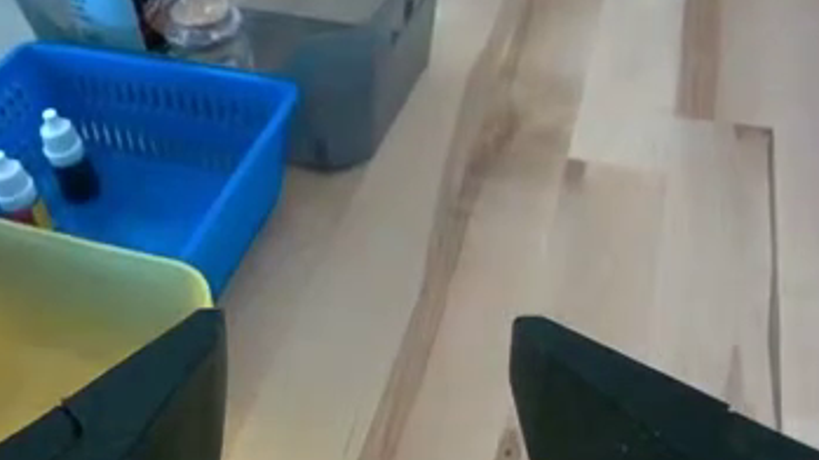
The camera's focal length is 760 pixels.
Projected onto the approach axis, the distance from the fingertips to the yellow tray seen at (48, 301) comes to 16.8 cm.
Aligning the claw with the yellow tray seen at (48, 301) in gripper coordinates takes 10.9 cm to the left and 7.8 cm down.
